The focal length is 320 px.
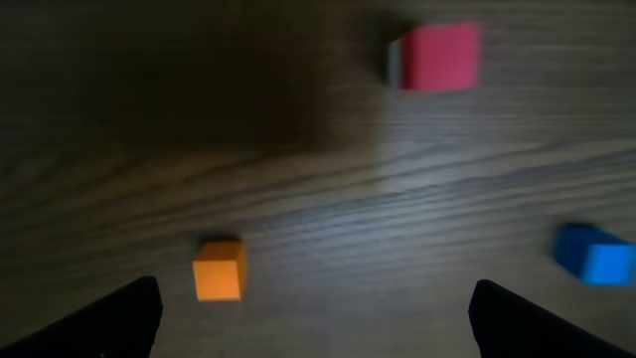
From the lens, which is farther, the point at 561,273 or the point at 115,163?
the point at 561,273

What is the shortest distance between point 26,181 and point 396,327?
0.256 meters

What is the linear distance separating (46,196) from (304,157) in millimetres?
161

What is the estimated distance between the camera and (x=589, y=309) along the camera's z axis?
22.4 cm

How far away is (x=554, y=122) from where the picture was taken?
19.1 centimetres

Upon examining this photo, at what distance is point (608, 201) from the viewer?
0.670ft

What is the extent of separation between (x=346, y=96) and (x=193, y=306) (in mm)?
170

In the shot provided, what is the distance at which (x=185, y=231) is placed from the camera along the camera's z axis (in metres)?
0.203

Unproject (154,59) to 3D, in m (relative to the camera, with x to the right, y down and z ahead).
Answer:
(-0.087, -0.067, 0.178)

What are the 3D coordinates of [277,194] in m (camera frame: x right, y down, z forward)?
(-0.020, 0.009, 0.199)

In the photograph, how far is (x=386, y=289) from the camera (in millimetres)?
217

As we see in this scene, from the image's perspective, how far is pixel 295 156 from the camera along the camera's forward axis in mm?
193

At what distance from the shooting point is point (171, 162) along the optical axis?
193 millimetres

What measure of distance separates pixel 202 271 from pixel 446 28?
0.173 metres

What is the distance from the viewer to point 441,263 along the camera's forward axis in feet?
0.698

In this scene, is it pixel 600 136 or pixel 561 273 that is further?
pixel 561 273

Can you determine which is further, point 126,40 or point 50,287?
point 50,287

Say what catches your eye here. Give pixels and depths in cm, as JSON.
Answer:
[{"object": "red cube", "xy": [436, 57], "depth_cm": 13.8}]
